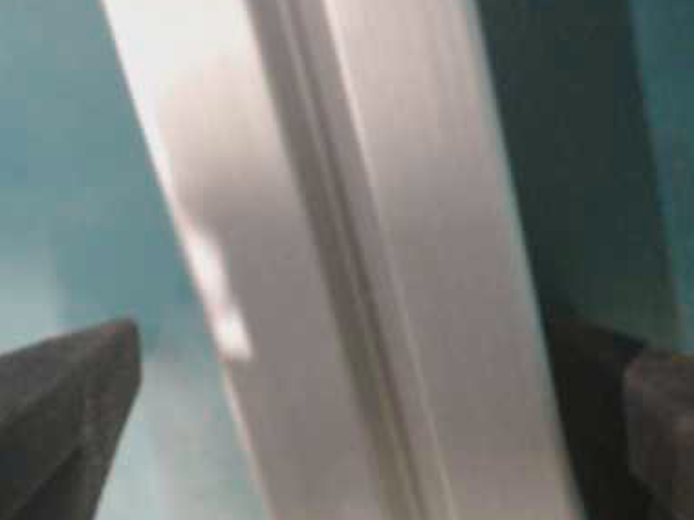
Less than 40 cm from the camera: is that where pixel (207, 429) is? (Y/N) Y
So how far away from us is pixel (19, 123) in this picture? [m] 0.154 m
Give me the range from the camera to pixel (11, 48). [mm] 151 mm
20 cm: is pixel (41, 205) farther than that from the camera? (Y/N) N
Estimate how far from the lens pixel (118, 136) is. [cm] 15.4 cm
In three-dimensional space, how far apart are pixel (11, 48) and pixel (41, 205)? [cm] 2.1 cm
